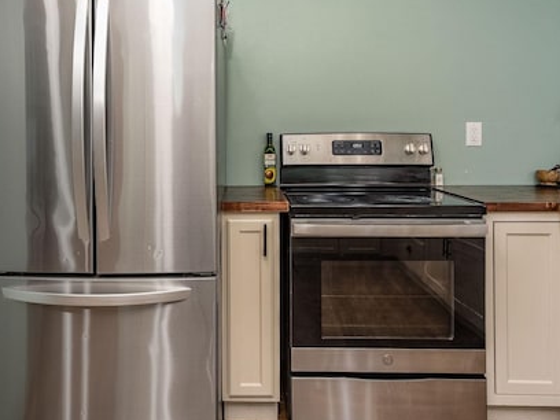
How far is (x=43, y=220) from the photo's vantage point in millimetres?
1700

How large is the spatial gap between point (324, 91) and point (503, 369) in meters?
1.46

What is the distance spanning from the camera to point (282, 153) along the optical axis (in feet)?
8.42

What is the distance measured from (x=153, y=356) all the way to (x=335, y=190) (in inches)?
47.5

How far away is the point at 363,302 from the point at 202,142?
864 mm

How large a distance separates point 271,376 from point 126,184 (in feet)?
3.22

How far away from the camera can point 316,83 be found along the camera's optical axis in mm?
2662

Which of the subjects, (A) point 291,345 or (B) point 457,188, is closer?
(A) point 291,345

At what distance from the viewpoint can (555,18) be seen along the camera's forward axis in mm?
2709

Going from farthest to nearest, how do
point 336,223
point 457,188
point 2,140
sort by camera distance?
1. point 457,188
2. point 336,223
3. point 2,140

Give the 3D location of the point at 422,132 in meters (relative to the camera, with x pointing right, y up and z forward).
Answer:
(0.70, 0.39, 2.70)

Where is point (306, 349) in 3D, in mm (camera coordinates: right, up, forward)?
(98, -529, 2049)

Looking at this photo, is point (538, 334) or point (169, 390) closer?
point (169, 390)

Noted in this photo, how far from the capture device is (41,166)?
66.3 inches

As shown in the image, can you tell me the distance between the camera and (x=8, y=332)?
67.9 inches

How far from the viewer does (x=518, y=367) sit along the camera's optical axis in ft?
7.09

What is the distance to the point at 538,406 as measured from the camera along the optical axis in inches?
86.5

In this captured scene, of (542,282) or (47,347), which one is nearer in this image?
(47,347)

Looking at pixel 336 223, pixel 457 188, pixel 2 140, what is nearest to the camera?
pixel 2 140

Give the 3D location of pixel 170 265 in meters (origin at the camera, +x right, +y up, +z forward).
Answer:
(-0.37, -0.19, 1.76)

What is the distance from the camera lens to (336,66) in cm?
266

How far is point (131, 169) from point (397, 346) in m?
1.19

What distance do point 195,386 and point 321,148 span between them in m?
1.28
